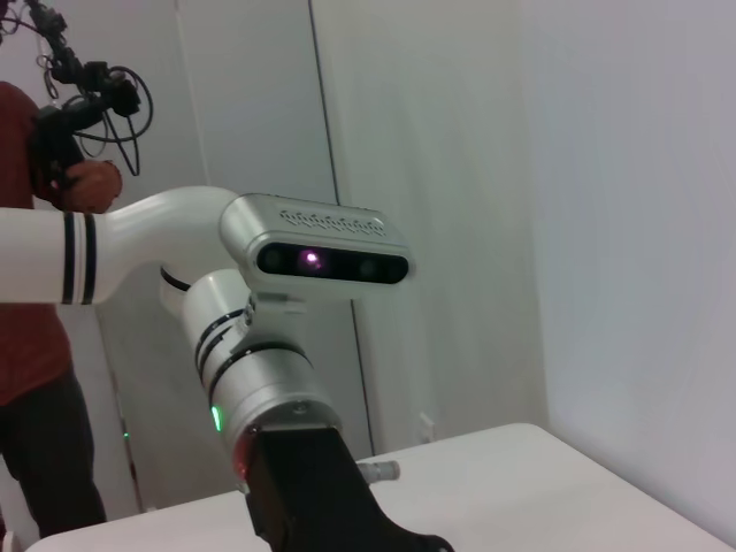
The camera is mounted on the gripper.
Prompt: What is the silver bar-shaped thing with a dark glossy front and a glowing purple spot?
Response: It is a camera mounted on the robot arm.

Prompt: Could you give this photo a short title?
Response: Robot arm over a white table

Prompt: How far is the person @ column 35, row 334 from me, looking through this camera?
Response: 1.25 m.

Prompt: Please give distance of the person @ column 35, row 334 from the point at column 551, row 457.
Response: 0.94 m.

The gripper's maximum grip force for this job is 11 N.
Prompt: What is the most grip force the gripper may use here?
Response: The gripper may use at most 11 N of force.

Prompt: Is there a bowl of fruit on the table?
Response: No, there isn't.

